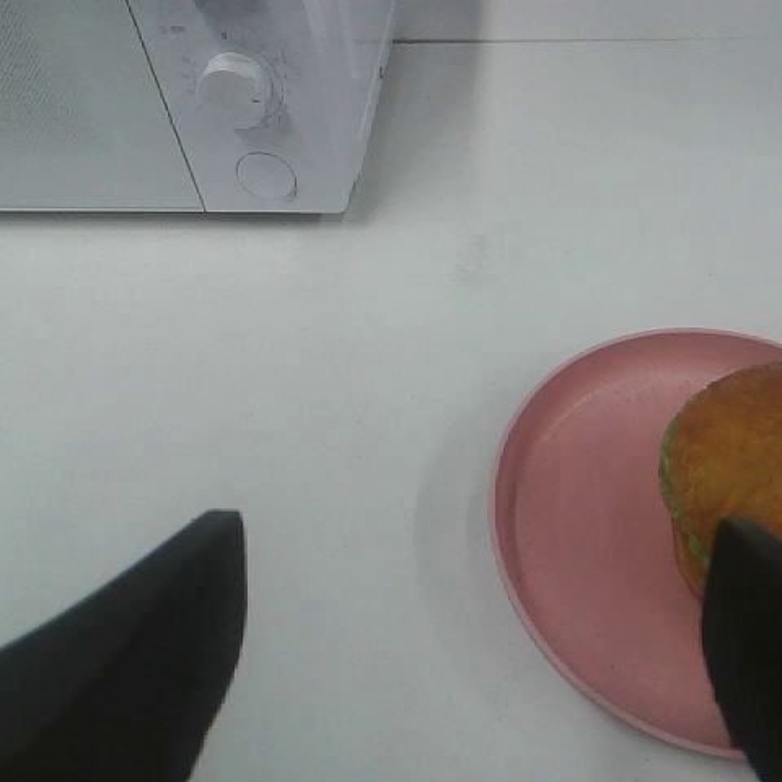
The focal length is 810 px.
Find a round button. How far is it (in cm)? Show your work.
Pixel: (266, 175)
Edge pixels: (238, 175), (295, 175)
Apparent span = 295 - 238 = 57 px
Actual span ≈ 3.5 cm
Distance from the camera = focal length × actual span / apparent span = 810 × 3.5 / 57 = 49.7 cm
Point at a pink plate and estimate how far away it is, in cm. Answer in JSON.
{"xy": [603, 601], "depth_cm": 35.2}
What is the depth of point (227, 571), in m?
0.104
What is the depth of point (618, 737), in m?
0.321
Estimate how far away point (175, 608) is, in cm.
8.7
